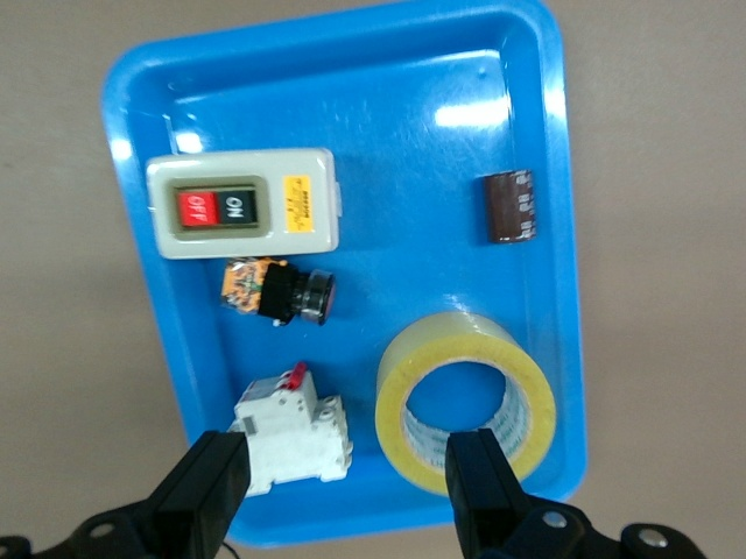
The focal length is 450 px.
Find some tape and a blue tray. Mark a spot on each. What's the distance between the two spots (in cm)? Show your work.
Tape: at (444, 338), depth ≈ 26.7 cm
Blue tray: at (434, 96), depth ≈ 28.1 cm
Gap in the image plane ≈ 15.0 cm
Depth gap = 28.1 - 26.7 = 1.4 cm
Total distance = √(gap in the image plane² + depth gap²) = √(15.0² + 1.4²) = 15.1 cm
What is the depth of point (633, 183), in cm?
29.4
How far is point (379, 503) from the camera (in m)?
0.32
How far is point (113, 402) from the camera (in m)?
0.33
